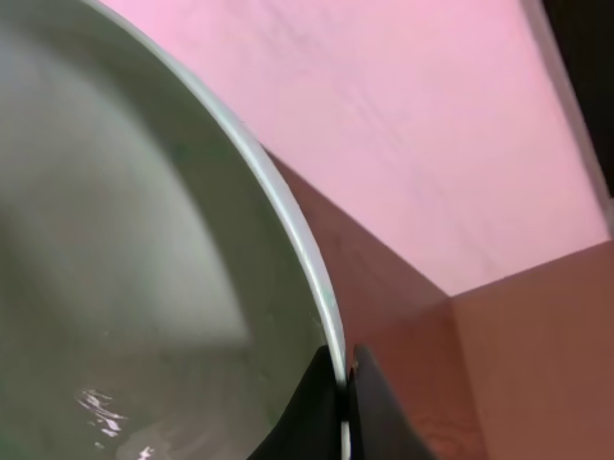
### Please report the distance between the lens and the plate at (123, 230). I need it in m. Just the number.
0.131

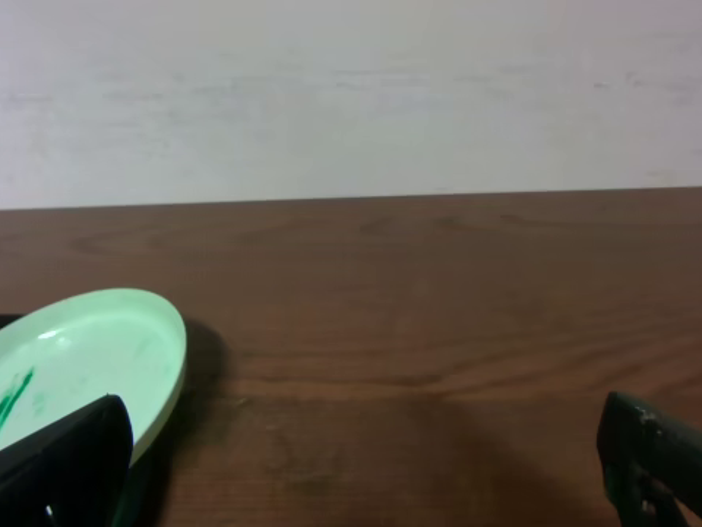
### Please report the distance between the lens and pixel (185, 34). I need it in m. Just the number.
0.539

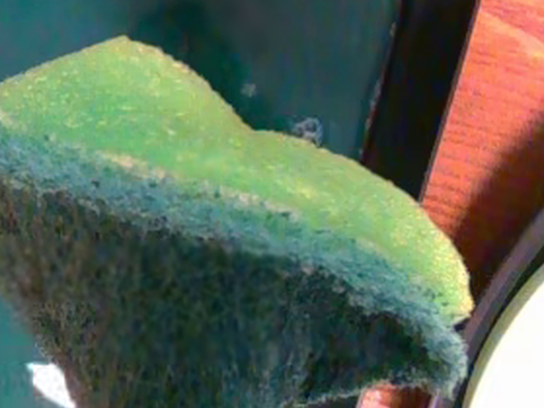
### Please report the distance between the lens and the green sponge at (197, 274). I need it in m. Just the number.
0.064

